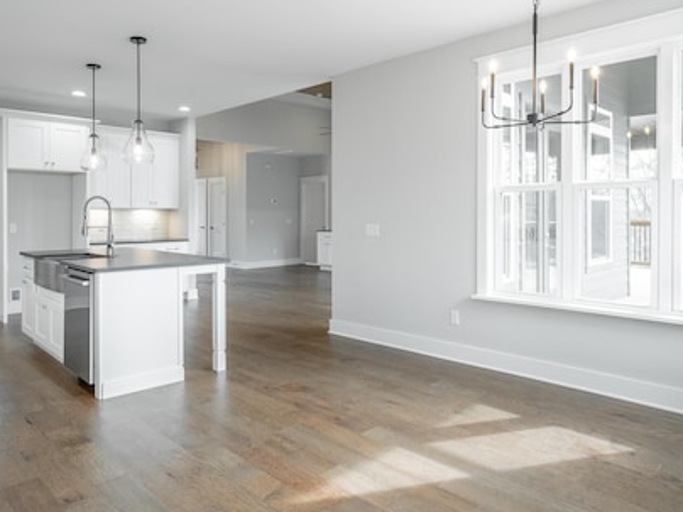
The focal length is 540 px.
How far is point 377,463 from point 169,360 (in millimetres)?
1961

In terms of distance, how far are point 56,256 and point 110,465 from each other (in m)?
2.74

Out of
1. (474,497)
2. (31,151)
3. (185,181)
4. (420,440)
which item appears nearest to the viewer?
(474,497)

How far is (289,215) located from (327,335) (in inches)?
306

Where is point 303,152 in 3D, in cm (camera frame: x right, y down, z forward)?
(-84, -225, 1170)

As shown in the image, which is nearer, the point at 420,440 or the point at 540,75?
the point at 420,440

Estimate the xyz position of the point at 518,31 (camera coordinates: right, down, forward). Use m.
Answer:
(1.36, -1.74, 4.17)

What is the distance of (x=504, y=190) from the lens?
14.5 feet

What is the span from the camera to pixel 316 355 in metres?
4.88

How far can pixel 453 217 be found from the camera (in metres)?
4.64

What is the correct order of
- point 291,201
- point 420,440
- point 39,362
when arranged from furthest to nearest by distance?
point 291,201 > point 39,362 > point 420,440

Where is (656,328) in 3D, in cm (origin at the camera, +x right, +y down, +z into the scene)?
(204, 46, 364)

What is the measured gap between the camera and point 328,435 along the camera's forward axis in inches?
124

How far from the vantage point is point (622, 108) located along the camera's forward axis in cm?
390

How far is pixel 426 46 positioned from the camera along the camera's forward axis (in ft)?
15.3

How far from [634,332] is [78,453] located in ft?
11.4

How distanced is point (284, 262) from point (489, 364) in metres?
9.04

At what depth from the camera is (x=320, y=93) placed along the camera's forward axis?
390 inches

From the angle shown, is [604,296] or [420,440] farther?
[604,296]

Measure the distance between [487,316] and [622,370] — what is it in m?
1.03

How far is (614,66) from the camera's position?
389 centimetres

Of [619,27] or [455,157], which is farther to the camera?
[455,157]

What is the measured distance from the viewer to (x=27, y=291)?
5198mm
